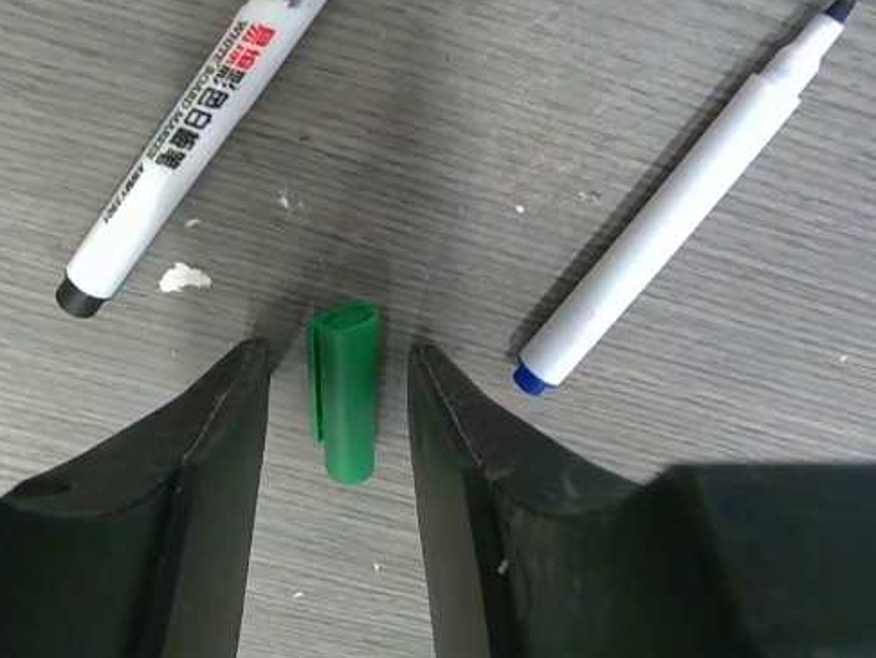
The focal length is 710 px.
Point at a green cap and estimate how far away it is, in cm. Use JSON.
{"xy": [343, 336], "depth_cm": 13.9}
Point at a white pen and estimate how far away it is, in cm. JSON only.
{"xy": [766, 100], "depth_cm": 11.6}
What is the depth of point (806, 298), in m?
0.141
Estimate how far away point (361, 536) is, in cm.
17.6
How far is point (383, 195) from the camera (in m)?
0.133
